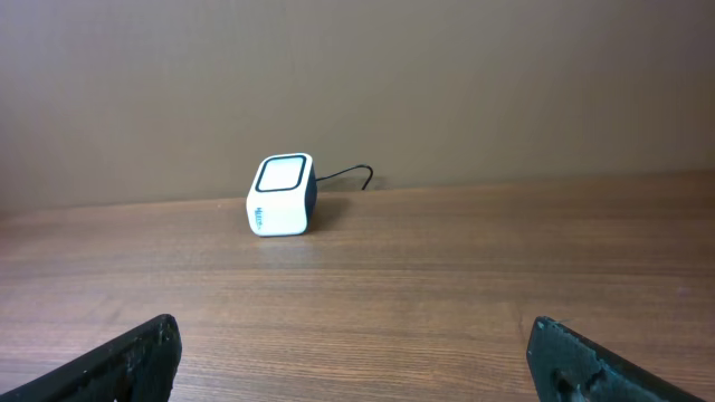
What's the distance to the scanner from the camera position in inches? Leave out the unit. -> 20.4
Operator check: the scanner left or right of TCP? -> left
